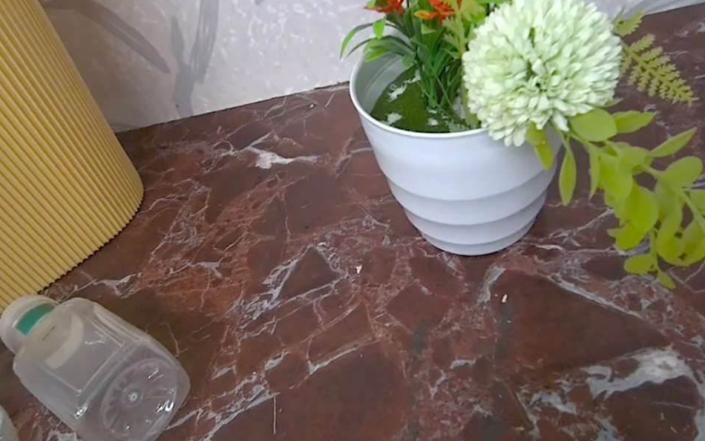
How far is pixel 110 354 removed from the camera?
0.29 metres

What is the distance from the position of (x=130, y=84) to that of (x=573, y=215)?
489mm

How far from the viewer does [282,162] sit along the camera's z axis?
465 mm

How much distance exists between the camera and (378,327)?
1.071ft

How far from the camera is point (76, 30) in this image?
21.00 inches

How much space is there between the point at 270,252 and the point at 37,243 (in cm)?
19.5

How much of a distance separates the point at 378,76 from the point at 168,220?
23.7cm

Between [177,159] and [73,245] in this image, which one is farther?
[177,159]

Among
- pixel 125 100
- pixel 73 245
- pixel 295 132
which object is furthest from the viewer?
pixel 125 100

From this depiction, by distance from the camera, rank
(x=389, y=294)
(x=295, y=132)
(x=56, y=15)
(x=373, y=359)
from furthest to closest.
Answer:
(x=56, y=15) → (x=295, y=132) → (x=389, y=294) → (x=373, y=359)

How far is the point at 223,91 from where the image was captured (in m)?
0.57

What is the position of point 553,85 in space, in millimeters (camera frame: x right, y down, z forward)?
(81, -51, 199)

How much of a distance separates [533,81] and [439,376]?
0.17 meters

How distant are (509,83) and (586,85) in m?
0.03

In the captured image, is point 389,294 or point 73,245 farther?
point 73,245

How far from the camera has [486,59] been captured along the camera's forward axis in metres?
0.21

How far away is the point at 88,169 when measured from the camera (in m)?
0.42

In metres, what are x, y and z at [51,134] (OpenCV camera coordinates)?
(-0.234, -0.063, 0.387)

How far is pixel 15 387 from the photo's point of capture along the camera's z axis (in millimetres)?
373

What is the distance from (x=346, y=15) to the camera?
50.9 centimetres

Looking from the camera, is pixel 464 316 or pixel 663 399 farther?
pixel 464 316

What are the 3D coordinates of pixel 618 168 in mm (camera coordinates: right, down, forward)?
(109, -20, 206)

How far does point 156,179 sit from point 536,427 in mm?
400
